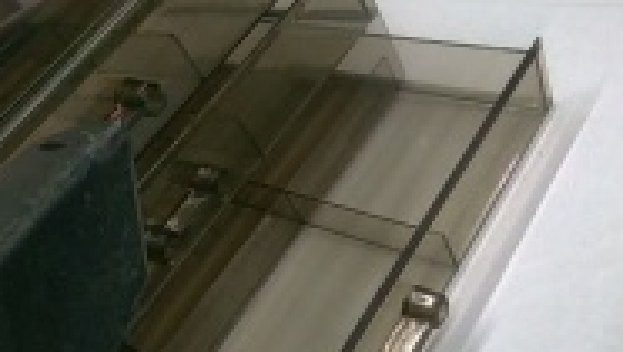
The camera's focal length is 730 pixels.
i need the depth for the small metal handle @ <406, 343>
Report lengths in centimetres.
Around 19.8 centimetres
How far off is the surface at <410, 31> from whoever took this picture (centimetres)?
Around 32.7 centimetres
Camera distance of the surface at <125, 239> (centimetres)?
Around 10.1 centimetres
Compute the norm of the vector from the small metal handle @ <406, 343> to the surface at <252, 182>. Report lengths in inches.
Around 3.0 inches
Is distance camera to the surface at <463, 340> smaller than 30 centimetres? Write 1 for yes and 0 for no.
1
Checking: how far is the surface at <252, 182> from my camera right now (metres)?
Around 0.242 metres
